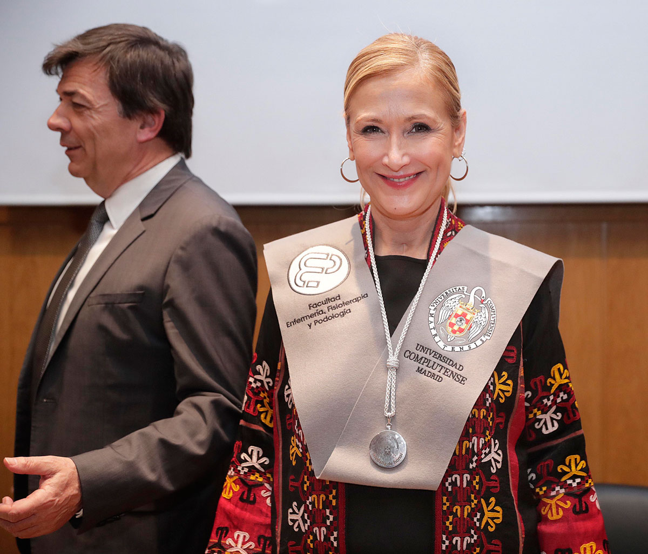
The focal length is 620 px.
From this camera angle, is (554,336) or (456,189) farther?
(456,189)

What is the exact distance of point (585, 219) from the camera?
6.43ft

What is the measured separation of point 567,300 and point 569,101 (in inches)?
24.3

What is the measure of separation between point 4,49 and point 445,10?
61.6 inches

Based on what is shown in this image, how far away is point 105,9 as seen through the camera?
7.03 feet

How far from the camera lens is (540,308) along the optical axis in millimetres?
1051

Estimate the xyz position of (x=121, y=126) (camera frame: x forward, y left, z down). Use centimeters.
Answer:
(152, 50, -37)

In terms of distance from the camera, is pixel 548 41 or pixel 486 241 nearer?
pixel 486 241

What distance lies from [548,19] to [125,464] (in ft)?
5.50

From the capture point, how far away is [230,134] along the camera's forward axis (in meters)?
2.08

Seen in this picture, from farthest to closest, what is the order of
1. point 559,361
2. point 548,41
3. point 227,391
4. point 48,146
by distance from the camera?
point 48,146, point 548,41, point 227,391, point 559,361

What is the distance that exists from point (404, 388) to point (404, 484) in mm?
148

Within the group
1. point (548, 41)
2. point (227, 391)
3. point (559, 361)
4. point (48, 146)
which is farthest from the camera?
point (48, 146)

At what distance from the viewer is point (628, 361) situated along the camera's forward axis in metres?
1.95

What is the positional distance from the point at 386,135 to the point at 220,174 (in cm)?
116

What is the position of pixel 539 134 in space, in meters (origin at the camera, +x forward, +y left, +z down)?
(1.88, -0.66, -0.43)

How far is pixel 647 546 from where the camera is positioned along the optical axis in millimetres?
1333

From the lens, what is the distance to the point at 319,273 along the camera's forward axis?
1.15 m

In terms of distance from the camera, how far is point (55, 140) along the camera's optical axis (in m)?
2.23

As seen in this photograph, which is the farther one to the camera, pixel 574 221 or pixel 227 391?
pixel 574 221

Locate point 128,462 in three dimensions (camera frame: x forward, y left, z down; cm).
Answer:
(112, 36, 34)

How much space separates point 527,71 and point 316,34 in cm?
67

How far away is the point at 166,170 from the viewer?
156 cm
